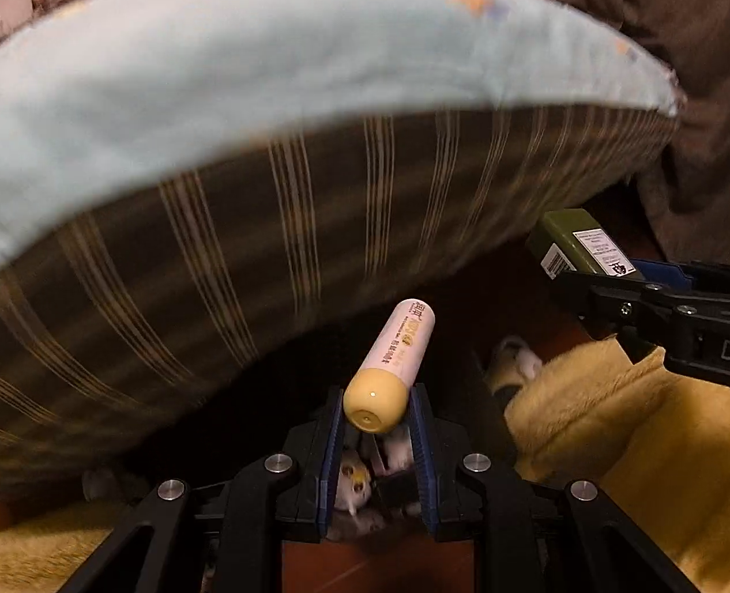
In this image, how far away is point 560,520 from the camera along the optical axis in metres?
0.059

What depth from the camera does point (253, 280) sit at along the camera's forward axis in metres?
0.146

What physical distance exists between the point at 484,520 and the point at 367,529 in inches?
13.89

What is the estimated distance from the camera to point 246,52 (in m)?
0.098

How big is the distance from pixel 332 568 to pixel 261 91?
21.05 inches

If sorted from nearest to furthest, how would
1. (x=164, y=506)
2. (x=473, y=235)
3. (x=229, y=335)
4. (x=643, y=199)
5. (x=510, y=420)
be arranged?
(x=164, y=506) → (x=229, y=335) → (x=473, y=235) → (x=510, y=420) → (x=643, y=199)

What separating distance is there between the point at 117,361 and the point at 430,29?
0.675 ft

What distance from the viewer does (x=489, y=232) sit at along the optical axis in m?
0.275

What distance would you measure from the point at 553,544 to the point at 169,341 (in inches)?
6.25

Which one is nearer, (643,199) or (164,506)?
(164,506)

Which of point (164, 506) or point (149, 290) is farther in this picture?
point (149, 290)

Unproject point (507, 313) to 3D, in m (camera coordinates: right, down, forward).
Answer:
(0.266, 0.031, 0.628)

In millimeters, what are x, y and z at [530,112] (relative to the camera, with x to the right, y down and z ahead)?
(95, -108, 171)

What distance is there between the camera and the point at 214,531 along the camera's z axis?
0.206ft

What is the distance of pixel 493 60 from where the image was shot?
5.80 inches

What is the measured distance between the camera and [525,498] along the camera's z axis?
0.062 metres

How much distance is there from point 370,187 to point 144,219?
0.093m

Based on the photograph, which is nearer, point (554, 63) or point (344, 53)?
point (344, 53)

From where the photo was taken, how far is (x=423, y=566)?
403 mm

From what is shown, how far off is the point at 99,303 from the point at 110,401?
0.242 feet

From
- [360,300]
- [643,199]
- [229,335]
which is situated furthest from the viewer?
[643,199]

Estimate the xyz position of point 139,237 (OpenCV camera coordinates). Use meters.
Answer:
(-0.076, -0.020, 0.101)

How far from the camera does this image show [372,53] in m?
0.120
